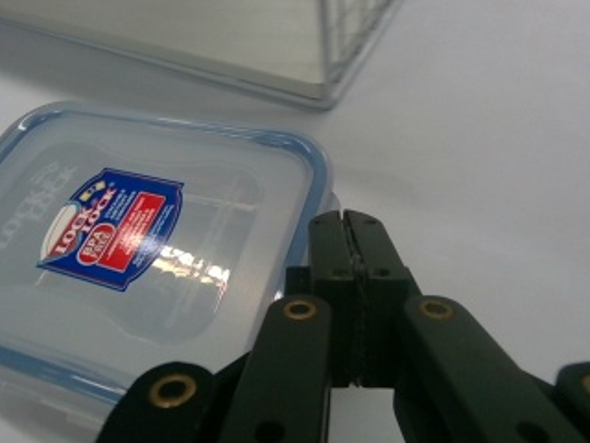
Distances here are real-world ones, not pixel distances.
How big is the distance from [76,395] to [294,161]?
0.125 metres

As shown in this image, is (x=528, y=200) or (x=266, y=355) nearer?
(x=266, y=355)

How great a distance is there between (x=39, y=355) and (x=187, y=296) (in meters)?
0.059

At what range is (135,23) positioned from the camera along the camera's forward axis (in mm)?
248

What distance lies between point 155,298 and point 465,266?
0.410ft

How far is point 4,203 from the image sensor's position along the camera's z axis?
0.201 m

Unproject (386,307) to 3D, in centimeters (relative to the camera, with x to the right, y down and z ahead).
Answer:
(1.8, 1.7, 7.8)

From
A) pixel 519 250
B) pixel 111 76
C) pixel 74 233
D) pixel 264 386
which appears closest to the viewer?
pixel 264 386

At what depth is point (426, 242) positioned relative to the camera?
6.42 inches

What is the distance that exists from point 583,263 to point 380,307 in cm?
11.8

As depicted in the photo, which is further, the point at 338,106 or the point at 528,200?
the point at 338,106

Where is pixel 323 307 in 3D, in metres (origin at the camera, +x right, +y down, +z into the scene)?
(0.005, 0.016, 0.073)

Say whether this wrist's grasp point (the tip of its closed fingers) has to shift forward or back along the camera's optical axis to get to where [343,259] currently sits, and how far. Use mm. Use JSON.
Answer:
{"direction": "back", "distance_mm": 26}

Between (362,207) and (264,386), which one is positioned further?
(362,207)

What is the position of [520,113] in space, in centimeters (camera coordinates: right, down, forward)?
(11.0, -5.2, 19.0)

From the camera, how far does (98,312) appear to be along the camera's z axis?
0.543ft

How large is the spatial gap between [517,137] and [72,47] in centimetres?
27.5

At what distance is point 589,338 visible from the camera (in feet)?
0.446

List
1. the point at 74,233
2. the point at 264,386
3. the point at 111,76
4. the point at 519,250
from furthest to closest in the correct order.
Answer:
the point at 111,76 → the point at 74,233 → the point at 519,250 → the point at 264,386

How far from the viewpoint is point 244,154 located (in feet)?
0.637

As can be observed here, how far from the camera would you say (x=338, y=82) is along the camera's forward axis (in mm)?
210

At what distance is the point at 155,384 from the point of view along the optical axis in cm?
5.6

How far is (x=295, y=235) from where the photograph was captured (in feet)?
0.554

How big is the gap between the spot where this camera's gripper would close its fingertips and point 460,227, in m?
0.077

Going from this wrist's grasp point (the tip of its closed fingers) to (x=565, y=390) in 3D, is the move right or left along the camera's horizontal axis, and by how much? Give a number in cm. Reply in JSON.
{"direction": "right", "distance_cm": 2.5}

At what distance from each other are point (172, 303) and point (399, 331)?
0.376 ft

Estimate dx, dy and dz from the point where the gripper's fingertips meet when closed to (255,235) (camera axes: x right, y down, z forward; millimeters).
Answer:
(-29, -1, 61)
